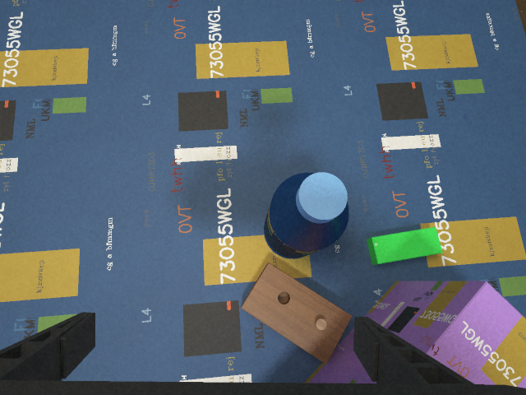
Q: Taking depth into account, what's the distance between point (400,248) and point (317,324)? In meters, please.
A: 0.11m
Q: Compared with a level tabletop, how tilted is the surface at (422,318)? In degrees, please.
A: 90°
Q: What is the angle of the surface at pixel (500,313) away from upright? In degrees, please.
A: 90°
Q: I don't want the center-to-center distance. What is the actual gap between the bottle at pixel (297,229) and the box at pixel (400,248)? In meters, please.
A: 0.05m
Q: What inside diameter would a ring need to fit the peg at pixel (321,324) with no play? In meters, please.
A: 0.01m
